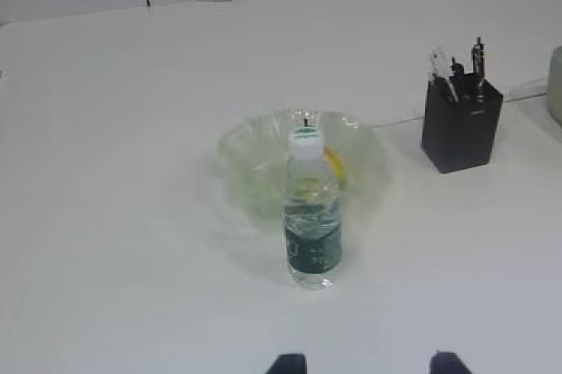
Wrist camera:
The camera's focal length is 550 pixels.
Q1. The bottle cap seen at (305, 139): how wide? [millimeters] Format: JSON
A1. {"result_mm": 30}

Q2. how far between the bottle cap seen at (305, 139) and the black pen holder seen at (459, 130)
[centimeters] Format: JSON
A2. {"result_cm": 29.3}

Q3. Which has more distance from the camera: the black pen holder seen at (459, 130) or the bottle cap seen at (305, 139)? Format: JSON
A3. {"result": "black pen holder"}

